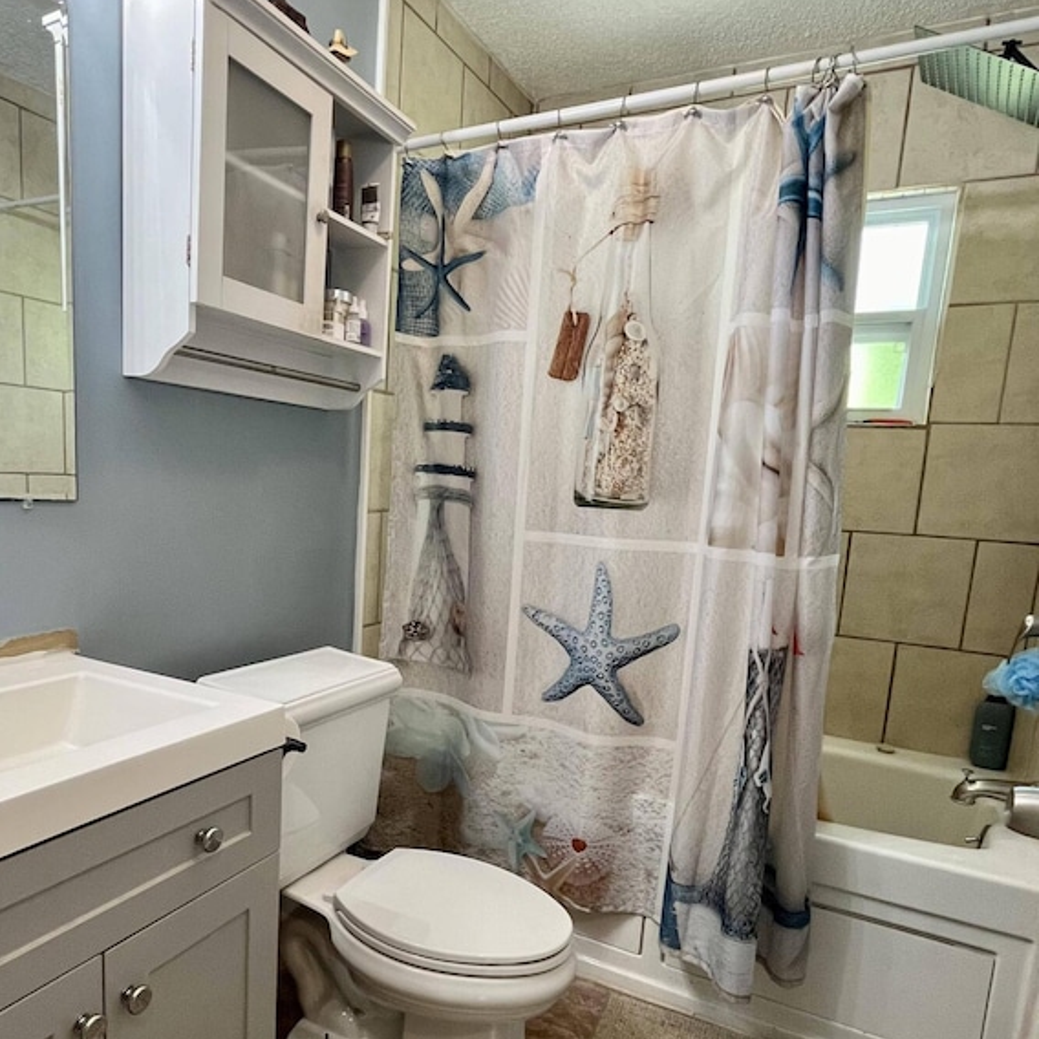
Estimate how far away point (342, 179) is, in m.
1.622
